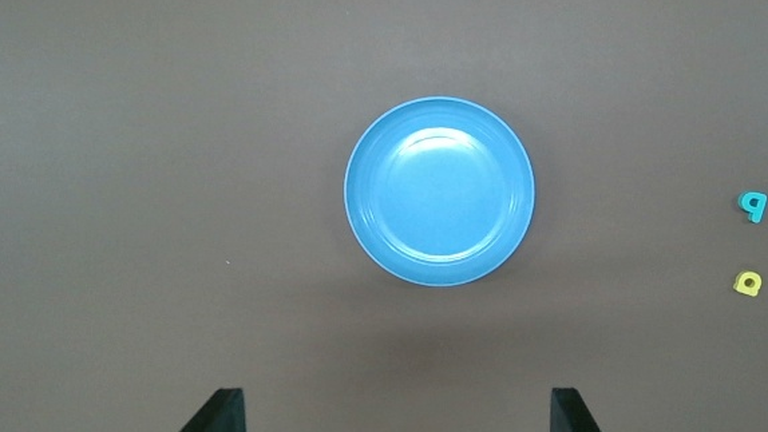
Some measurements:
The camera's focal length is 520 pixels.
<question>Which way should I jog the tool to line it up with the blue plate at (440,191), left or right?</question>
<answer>Right</answer>
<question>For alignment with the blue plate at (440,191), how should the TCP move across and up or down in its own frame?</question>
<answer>19 mm to the right; 40 mm up</answer>
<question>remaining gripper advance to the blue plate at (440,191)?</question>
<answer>About 402 mm</answer>
